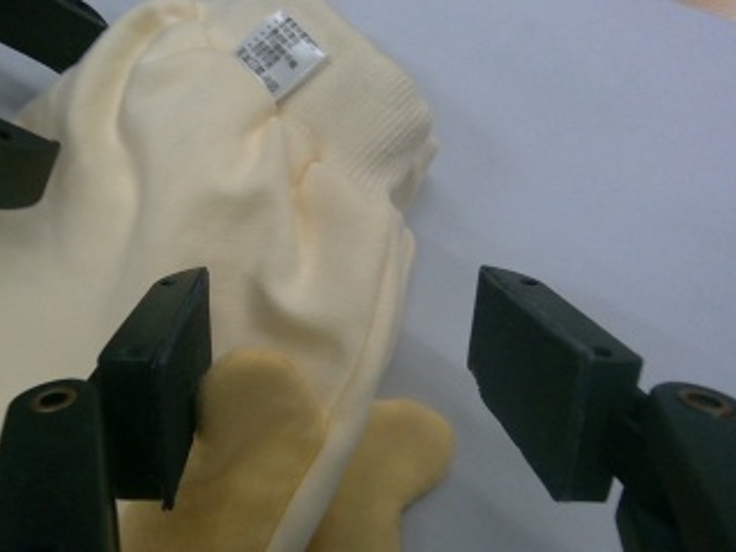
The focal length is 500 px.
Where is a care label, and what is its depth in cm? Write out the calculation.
Pixel: (281, 54)
Opposite edges: (258, 76), (305, 32)
Span in pixels = sqrt((305 - 258)^2 + (76 - 32)^2) = 64 px
Actual span ≈ 1.6 cm
Distance from the camera = focal length * actual span / span in pixels = 500 * 1.6 / 64 = 12.5 cm
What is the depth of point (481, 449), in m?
0.12
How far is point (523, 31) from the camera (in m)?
0.18
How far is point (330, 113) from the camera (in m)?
0.10
